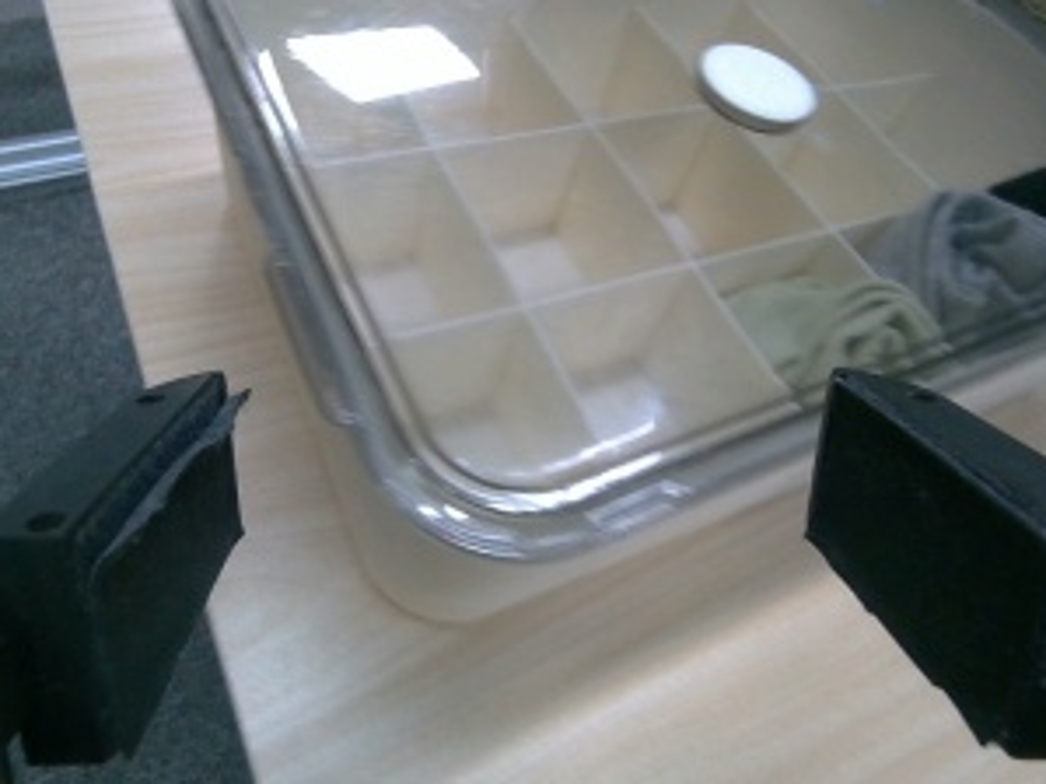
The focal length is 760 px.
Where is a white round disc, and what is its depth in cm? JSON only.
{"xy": [757, 85], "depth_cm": 21.7}
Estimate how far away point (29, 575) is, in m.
0.063
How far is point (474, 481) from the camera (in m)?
0.137
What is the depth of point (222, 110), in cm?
17.8
